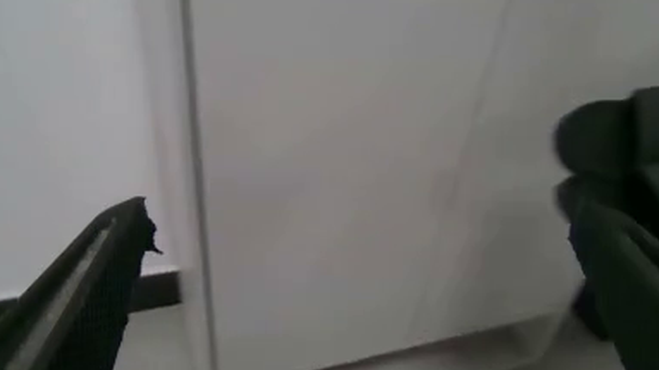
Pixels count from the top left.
[request] Camera distance of the cabinet located at (339, 178)?
[reply] approximately 42.5 centimetres
[request] how far pixel (172, 283) from the cabinet located at (339, 178)
[reply] approximately 40.1 centimetres
[request] In terms of distance to the camera, which is greater: pixel (116, 69) or pixel (639, 334)?
[reply] pixel (116, 69)
[request] What's the distance from my viewpoint to pixel (319, 341)?
[reply] approximately 54.8 centimetres
[request] Could you check if pixel (172, 283) is closer to the camera than 100 centimetres? Answer yes or no.
[reply] yes
[request] How much more distant than pixel (334, 14) is pixel (623, 18)?
[reply] approximately 9.8 centimetres
